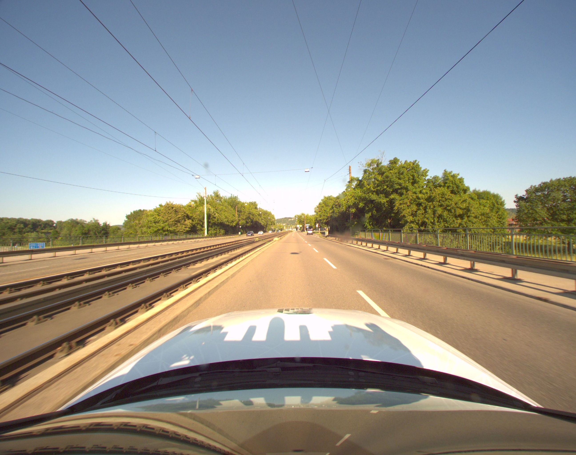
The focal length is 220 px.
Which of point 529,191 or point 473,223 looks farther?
point 529,191

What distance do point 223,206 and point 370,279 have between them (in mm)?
77544

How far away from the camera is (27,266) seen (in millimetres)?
11316

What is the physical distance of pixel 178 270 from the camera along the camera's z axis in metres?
8.40

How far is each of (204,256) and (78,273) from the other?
5.50 meters

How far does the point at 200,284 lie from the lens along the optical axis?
5521 mm

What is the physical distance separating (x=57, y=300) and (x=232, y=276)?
3779mm

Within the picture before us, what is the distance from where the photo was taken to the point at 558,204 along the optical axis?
132 feet

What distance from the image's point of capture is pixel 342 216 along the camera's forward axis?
41272mm

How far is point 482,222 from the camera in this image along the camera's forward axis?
19231 millimetres

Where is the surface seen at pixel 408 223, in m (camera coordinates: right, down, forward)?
(11.98, -0.24, 22.23)

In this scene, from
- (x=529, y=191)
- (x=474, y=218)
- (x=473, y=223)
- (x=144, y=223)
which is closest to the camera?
(x=473, y=223)

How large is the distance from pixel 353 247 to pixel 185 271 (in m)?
13.1

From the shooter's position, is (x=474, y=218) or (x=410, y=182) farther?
(x=410, y=182)

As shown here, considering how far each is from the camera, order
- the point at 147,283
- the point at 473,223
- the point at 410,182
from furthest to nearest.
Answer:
the point at 410,182, the point at 473,223, the point at 147,283

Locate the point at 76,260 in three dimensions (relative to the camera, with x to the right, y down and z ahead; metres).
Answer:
(-13.15, 2.07, 13.13)

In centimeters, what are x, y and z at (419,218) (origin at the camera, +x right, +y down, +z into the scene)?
(1247, -73, 2108)

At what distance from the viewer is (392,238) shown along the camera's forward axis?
20491mm

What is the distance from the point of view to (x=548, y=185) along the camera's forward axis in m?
41.8

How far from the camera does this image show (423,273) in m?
7.31

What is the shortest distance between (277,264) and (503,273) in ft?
24.7

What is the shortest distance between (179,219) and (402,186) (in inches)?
1737

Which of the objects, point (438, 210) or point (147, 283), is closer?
point (147, 283)
